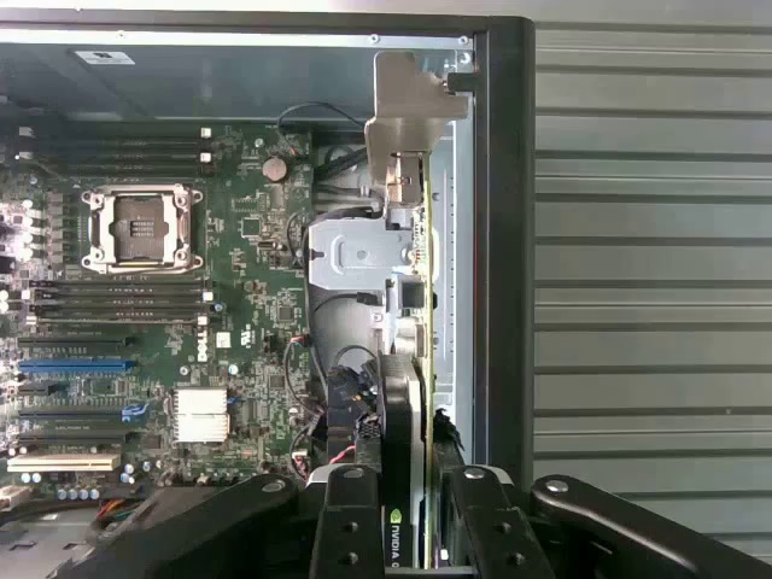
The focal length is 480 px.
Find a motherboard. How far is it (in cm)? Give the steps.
Position in the image: (153, 302)
Edge pixels: (156, 123), (156, 485)
Apparent size = 485 - 123 = 362 px
Actual size ≈ 25.2 cm
Depth = focal length × actual size / apparent size = 480 × 25.2 / 362 = 33.4 cm
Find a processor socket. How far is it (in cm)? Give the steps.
Position in the image: (140, 232)
Edge pixels: (142, 186), (142, 272)
Apparent size = 272 - 186 = 86 px
Actual size ≈ 6.0 cm
Depth = focal length × actual size / apparent size = 480 × 6.0 / 86 = 33.5 cm
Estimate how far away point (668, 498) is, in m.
0.348
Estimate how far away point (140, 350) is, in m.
0.331
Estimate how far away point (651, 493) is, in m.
0.349
